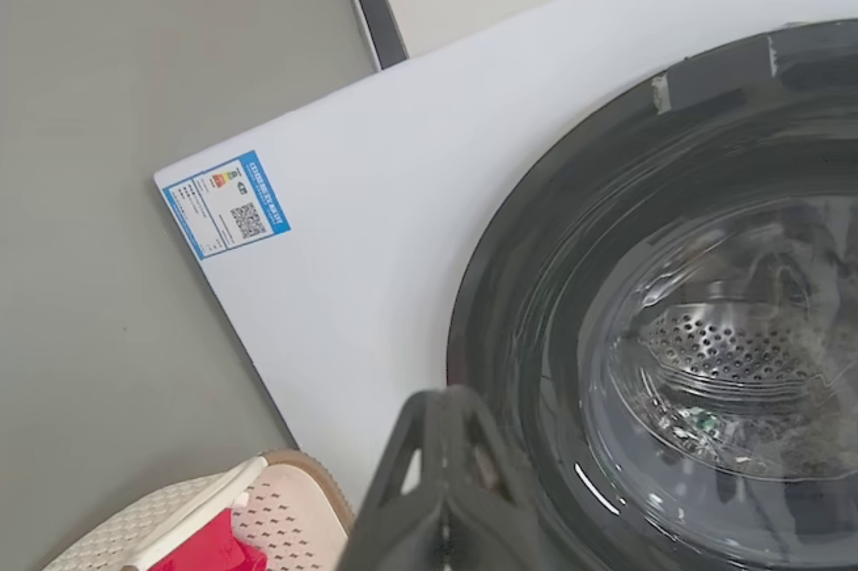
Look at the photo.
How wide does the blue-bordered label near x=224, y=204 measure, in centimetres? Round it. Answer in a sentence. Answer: The span of the blue-bordered label near x=224, y=204 from edge to edge is 7 centimetres.
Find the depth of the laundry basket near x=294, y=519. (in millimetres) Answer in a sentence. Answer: The laundry basket near x=294, y=519 is at a depth of 517 millimetres.
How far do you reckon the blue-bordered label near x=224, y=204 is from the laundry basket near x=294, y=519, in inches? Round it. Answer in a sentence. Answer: The blue-bordered label near x=224, y=204 and the laundry basket near x=294, y=519 are 10 inches apart.
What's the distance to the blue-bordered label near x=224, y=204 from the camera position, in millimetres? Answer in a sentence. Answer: The distance from the camera to the blue-bordered label near x=224, y=204 is 523 millimetres.
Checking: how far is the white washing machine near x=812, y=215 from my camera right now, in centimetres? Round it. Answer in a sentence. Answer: In this image, the depth of the white washing machine near x=812, y=215 is roughly 41 centimetres.
